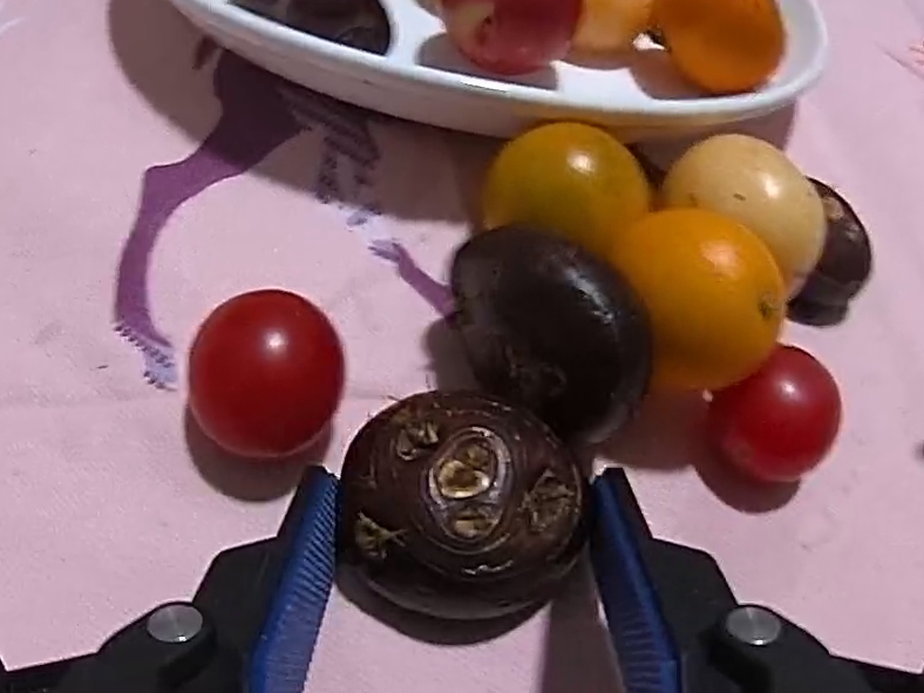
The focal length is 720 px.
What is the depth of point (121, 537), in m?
0.113
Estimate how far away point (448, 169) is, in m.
0.183
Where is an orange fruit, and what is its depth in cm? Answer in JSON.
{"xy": [710, 287], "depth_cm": 12.2}
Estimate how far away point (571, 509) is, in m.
0.111
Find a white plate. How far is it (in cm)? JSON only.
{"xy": [423, 81], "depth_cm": 15.1}
